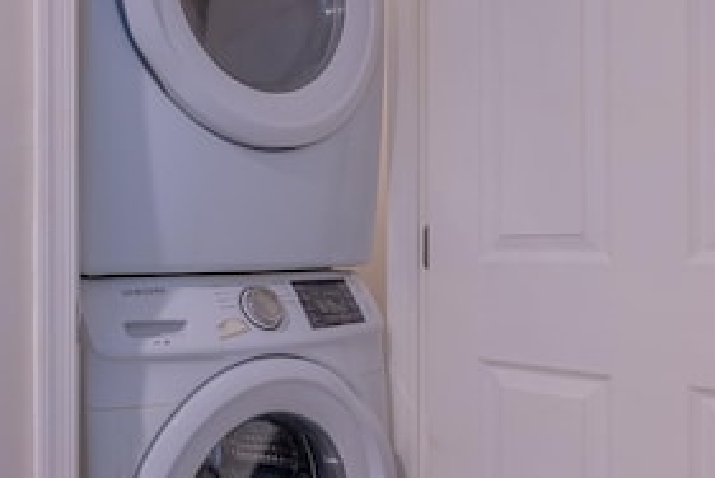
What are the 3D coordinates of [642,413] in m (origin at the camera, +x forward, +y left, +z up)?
(1.27, -0.40, -0.25)

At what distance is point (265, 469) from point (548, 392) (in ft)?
1.66

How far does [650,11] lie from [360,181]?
0.55m

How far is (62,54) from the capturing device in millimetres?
1017

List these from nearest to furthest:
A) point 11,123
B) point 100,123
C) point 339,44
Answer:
point 11,123 < point 100,123 < point 339,44

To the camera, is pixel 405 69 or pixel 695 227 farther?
pixel 405 69

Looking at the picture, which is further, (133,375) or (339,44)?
(339,44)

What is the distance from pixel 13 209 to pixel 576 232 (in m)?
0.86

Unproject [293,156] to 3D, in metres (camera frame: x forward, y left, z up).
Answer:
(1.43, 0.12, 0.15)

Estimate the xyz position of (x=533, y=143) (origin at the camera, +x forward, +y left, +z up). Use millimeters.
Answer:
(1396, -276, 157)

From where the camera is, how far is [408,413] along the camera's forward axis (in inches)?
62.7

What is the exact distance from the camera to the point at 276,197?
1.40 metres

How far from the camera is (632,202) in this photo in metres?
1.28

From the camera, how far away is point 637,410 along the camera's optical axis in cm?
127

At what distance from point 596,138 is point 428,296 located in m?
0.43

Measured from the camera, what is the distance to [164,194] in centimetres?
124

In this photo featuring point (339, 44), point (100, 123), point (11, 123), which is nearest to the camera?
point (11, 123)

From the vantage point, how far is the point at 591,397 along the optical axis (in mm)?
1327

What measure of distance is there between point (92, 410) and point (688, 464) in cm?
85

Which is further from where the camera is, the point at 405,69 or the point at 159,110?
the point at 405,69

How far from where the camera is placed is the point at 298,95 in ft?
4.65

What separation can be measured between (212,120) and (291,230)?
27 cm

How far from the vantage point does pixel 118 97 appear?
1180 millimetres
